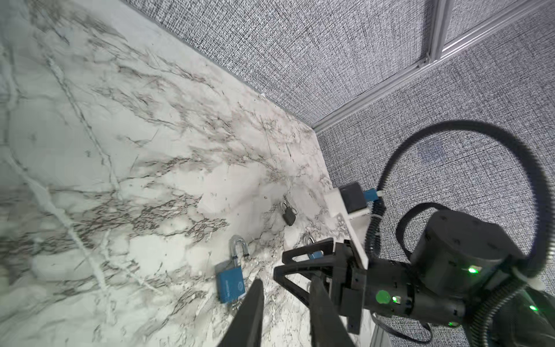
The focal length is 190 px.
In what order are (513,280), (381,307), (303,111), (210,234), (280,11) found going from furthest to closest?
(303,111)
(280,11)
(210,234)
(381,307)
(513,280)

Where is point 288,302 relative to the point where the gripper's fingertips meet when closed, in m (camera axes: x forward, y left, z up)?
(0.250, -0.005, -0.156)

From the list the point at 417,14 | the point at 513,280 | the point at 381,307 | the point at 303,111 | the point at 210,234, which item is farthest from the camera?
the point at 303,111

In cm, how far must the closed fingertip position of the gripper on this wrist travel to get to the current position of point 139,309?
17.4

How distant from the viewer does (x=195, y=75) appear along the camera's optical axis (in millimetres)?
354

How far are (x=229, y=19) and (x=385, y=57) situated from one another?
0.51 metres

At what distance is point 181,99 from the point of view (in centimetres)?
30.9

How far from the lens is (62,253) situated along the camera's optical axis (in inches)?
6.12

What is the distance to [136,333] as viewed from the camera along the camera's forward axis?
0.569 feet

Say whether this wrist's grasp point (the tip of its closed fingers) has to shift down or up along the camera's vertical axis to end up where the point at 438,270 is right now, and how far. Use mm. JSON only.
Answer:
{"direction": "down", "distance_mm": 31}

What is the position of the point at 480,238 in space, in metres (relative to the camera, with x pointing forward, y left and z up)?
(0.177, -0.178, -0.052)

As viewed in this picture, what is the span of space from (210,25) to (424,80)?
72.0 centimetres

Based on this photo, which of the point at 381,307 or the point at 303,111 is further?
the point at 303,111

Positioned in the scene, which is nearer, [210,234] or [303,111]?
[210,234]

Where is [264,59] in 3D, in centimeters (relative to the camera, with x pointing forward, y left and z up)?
(49.9, 5.5, 28.5)

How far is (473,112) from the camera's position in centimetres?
62.2

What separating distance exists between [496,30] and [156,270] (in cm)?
102.5

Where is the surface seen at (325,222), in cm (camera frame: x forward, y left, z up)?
(60.1, -12.3, -12.8)

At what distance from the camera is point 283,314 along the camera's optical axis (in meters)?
0.33

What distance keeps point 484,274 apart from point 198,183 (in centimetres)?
32.5

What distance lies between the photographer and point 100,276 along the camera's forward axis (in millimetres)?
168

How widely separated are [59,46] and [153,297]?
0.26 metres

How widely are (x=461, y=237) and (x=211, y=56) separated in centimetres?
52.0

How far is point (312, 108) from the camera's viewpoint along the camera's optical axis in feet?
2.54

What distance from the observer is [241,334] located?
0.205 ft

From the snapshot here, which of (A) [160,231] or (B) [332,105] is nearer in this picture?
(A) [160,231]

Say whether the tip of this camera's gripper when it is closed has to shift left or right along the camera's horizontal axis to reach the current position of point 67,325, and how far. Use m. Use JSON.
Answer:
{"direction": "left", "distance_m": 0.164}
